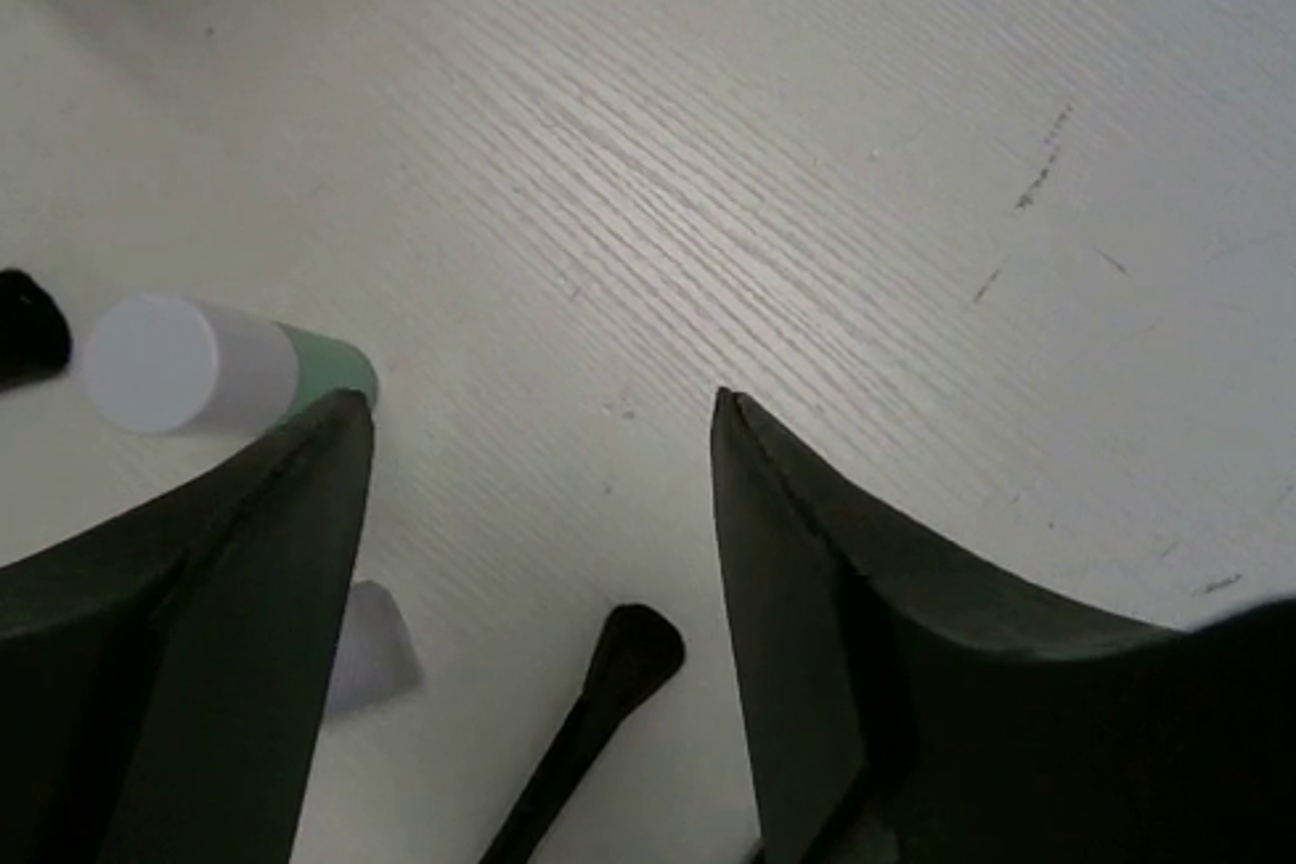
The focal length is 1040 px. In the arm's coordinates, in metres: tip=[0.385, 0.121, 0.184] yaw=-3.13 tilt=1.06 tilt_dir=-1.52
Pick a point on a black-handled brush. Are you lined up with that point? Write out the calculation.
Black-handled brush: pixel (9, 340)
Where the gripper would land, going straight down: (607, 454)
Error right in the image ≈ -0.191 m
Error up in the image ≈ 0.035 m
Image right, in the arm's axes = (cos(yaw), sin(yaw)) = (cos(-3.13), sin(-3.13)) = (-1.000, -0.012)
Image up, in the arm's axes = (-sin(yaw), cos(yaw)) = (0.012, -1.000)
Move = error right × image right + error up × image up = -0.191 × (-1.000, -0.012) + 0.035 × (0.012, -1.000) = (0.191, -0.033) m
Goal = tip + move = (0.385, 0.121) + (0.191, -0.033) = (0.576, 0.088) m
Distance to move = √(0.191² + (-0.033)²) = 0.194 m
Lined up (within 0.02 m)? 0.194 ≥ 0.02, so no
